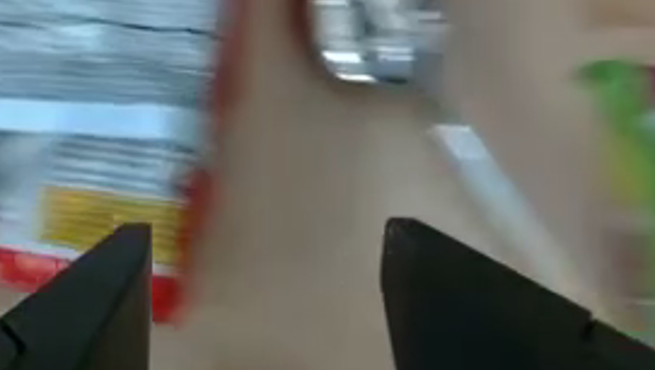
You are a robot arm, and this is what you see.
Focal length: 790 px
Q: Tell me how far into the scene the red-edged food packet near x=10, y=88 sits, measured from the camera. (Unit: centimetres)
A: 18.6 cm.
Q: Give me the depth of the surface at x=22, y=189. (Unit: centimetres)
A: 18.0 cm.
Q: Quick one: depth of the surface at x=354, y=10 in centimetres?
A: 20.7 cm.
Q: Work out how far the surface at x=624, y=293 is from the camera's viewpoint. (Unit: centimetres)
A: 19.8 cm.
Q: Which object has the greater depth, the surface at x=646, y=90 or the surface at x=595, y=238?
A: The surface at x=595, y=238.
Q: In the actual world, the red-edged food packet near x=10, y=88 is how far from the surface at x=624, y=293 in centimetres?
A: 15.5 cm.
